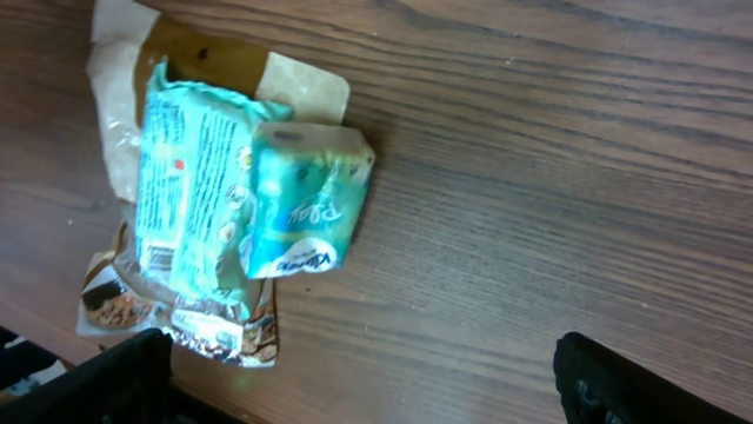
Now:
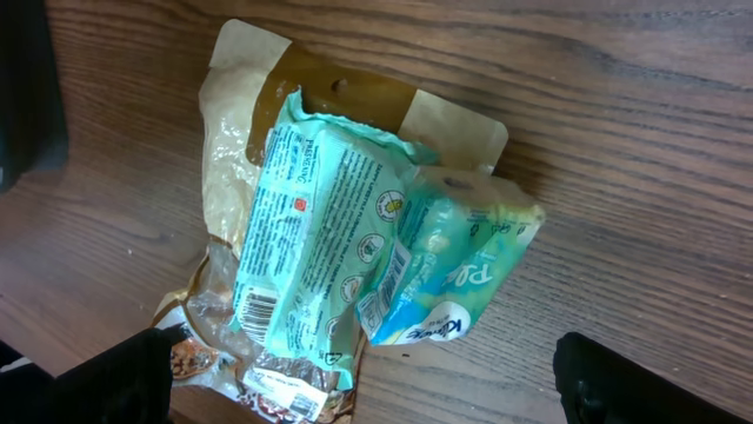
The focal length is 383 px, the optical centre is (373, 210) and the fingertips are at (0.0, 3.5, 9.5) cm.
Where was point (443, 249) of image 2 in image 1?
[277, 192]
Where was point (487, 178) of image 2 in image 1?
[327, 128]
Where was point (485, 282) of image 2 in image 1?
[337, 218]
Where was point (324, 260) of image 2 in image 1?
[199, 210]
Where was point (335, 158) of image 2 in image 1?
[198, 121]
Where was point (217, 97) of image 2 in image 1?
[100, 71]
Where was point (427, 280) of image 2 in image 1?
[273, 220]
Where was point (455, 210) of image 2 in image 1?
[279, 158]
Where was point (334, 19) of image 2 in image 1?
out of view
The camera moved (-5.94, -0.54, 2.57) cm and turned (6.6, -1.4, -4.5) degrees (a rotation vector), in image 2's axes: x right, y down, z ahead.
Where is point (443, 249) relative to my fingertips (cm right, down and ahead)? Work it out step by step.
Match in image 1: (277, 192)
Lens distortion: small
Without the rotation = (277, 192) rotated by (-6.6, 1.4, 4.5) degrees = (287, 229)
Disparity in x = 287 - 443 = -156 px
Pixels from centre = 287 - 373 = -86 px
Depth = (focal length · move right - pixels from centre · move ahead) / disparity = (383 · (-5.94) - (-86) · 2.57) / (-156) = (-2275.02 - (-221.02)) / (-156) = -2054 / (-156) = 13.2 cm
Right of the camera = (x - centre x) · depth / focal length = (443 - 373) · 13.2 / 383 = 2.4 cm
Down from the camera = (y - centre y) · depth / focal length = (249 - 210) · 13.2 / 383 = 1.3 cm
From the fingertips = (right, down, depth) - fingertips = (2.4, 1.3, 13.2) - (0.0, 3.5, 9.5) = (2.4, -2.2, 3.7) cm
Would the fingertips close on that exact spot? no
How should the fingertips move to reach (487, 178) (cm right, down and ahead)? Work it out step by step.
Match in image 1: (327, 128)
Lens distortion: small
Without the rotation = (327, 128) rotated by (-6.6, 1.4, 4.5) degrees = (342, 170)
Disparity in x = 342 - 487 = -145 px
Pixels from centre = 342 - 373 = -31 px
Depth = (focal length · move right - pixels from centre · move ahead) / disparity = (383 · (-5.94) - (-31) · 2.57) / (-145) = (-2275.02 - (-79.67)) / (-145) = -2195.35 / (-145) = 15.1 cm
Right of the camera = (x - centre x) · depth / focal length = (487 - 373) · 15.1 / 383 = 4.5 cm
Down from the camera = (y - centre y) · depth / focal length = (178 - 210) · 15.1 / 383 = -1.3 cm
From the fingertips = (right, down, depth) - fingertips = (4.5, -1.3, 15.1) - (0.0, 3.5, 9.5) = (4.5, -4.8, 5.6) cm
Would the fingertips close on that exact spot? no
